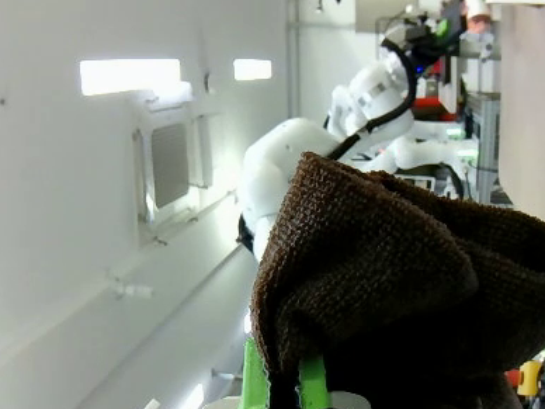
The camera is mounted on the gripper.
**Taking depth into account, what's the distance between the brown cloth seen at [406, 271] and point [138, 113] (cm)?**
308.3 centimeters

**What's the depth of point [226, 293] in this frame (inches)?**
165.6 inches

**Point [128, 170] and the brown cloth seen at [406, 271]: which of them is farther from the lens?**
point [128, 170]

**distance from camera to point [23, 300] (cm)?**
214.6 centimeters

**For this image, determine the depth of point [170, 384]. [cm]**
329.2 centimeters

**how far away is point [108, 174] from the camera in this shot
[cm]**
277.2 centimeters

